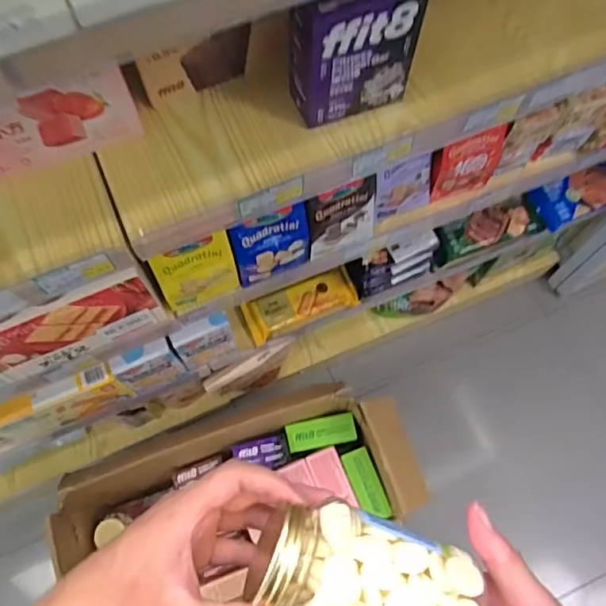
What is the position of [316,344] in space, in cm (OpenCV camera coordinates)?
(3.3, 10.0, 137.8)

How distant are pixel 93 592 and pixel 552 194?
106.8 cm

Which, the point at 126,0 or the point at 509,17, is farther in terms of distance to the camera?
the point at 509,17

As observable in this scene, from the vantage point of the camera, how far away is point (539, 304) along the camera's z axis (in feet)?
5.301

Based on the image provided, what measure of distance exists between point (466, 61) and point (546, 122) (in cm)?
20.4

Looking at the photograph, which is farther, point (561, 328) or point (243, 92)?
point (561, 328)

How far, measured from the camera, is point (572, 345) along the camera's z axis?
5.196 ft

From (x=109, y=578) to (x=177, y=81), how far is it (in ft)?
1.511

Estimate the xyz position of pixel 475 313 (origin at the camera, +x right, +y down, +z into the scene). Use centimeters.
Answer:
(53.2, 3.3, 176.5)

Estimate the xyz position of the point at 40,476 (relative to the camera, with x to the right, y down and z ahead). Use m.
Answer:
(-0.612, 0.404, 1.333)

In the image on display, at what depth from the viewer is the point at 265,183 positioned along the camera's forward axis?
567 mm

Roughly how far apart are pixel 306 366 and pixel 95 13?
1.116 m

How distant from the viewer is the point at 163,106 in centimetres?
59.3

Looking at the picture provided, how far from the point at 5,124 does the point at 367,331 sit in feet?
3.329

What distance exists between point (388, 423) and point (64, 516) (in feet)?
1.969

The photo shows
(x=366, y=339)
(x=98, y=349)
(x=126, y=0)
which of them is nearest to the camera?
(x=126, y=0)

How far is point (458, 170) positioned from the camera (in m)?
0.775

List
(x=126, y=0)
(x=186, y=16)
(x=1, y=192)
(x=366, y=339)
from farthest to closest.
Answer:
1. (x=366, y=339)
2. (x=1, y=192)
3. (x=186, y=16)
4. (x=126, y=0)

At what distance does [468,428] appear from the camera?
1.866m

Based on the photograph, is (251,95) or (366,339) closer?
(251,95)

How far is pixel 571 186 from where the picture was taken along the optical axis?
3.667ft

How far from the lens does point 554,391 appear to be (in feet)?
5.442

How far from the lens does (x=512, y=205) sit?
1.112 meters
